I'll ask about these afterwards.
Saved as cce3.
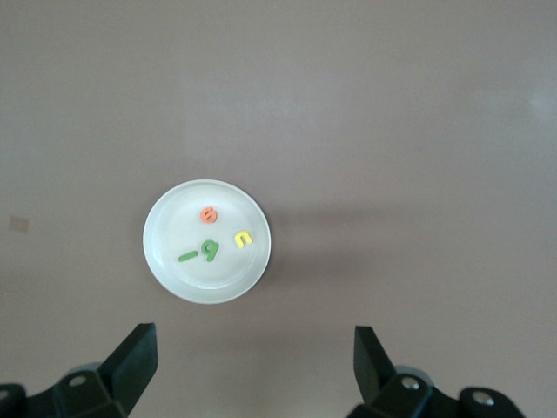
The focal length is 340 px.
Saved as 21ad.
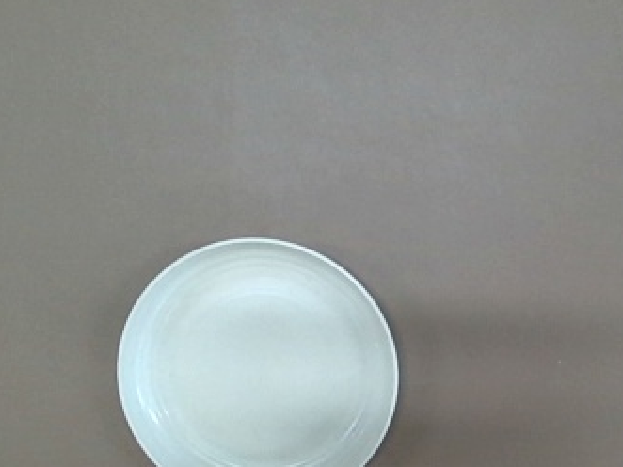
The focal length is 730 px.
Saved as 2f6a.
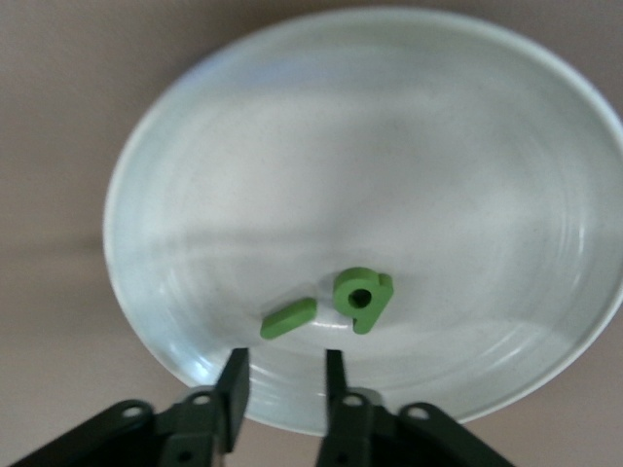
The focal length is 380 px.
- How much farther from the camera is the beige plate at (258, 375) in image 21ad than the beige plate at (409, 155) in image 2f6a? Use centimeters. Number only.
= 39.7
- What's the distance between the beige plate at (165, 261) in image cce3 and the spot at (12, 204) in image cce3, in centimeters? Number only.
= 26.3
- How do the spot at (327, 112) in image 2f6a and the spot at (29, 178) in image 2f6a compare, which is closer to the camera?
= spot at (327, 112) in image 2f6a
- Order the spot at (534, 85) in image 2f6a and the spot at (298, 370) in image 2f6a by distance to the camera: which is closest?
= spot at (534, 85) in image 2f6a
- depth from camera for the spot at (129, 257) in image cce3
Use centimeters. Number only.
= 55.3
